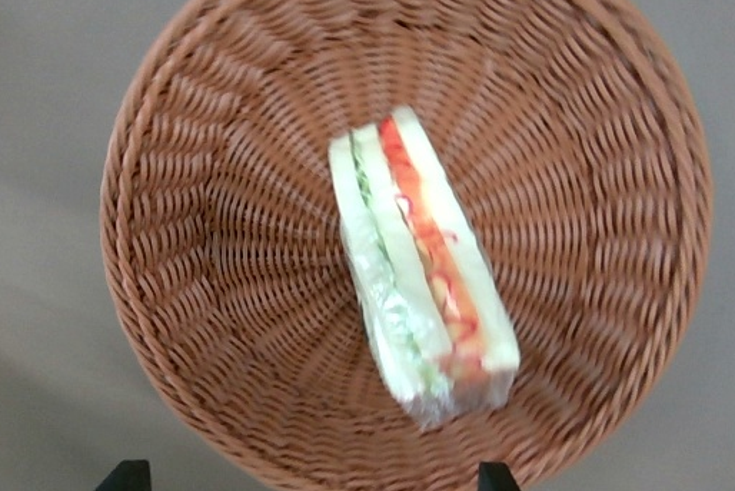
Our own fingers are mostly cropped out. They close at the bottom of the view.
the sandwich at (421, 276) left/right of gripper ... right
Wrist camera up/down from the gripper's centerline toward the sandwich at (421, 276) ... up
